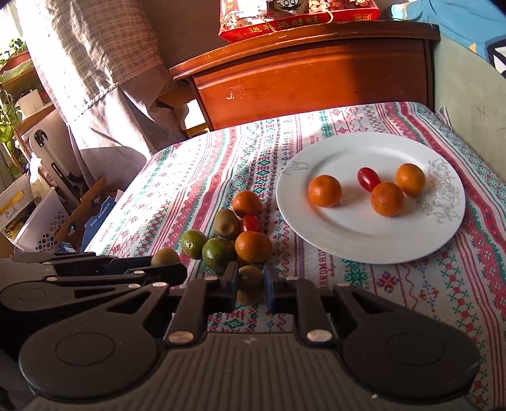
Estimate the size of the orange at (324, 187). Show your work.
True size ≈ 3.0 cm
Opposite edges: (324, 174), (324, 207)
Size in pixels = 207 - 174 = 33 px
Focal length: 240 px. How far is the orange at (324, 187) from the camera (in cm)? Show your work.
Distance from the camera = focal length * true size / size in pixels = 240 * 3.0 / 33 = 21.8 cm
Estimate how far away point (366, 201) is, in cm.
20.8
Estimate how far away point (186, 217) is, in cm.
28.6
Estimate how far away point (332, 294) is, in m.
0.084
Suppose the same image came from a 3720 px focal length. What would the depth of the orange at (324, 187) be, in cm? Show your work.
Distance from the camera = focal length * true size / size in pixels = 3720 * 3.0 / 33 = 338.2 cm
